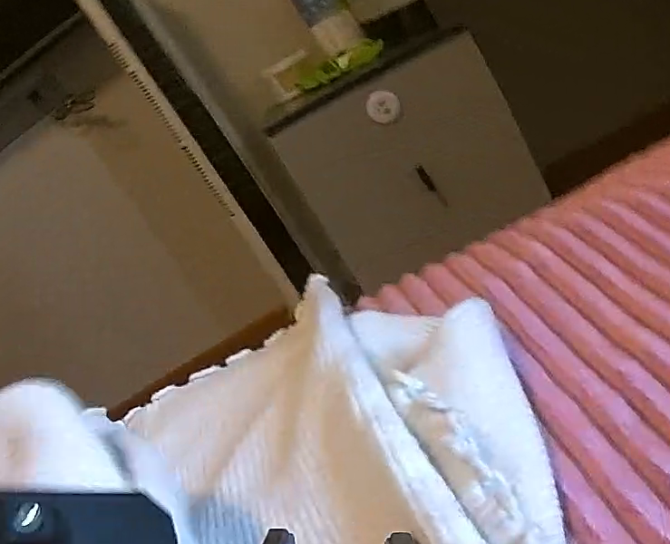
camera-to-pixel [335, 150] distance:
1.14 meters
camera-to-pixel [612, 220] distance:
0.28 meters
camera-to-pixel [324, 188] distance:
1.16 meters
camera-to-pixel [191, 43] distance:
1.41 meters
camera-to-pixel [291, 266] distance:
1.40 meters
camera-to-pixel [252, 235] distance:
1.38 meters
pixel [113, 162] camera range:
1.58 meters
